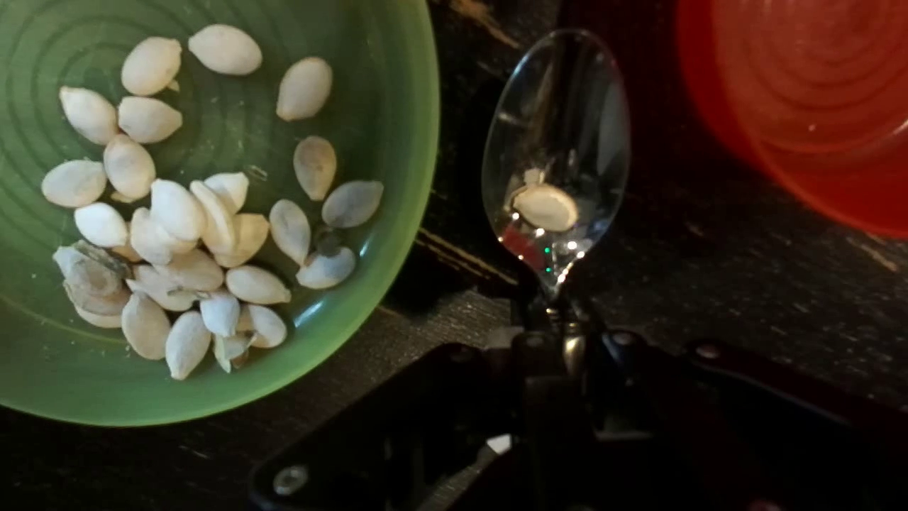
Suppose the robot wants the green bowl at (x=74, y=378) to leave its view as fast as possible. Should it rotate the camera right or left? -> right
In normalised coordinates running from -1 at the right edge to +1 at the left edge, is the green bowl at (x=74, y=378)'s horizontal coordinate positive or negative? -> positive
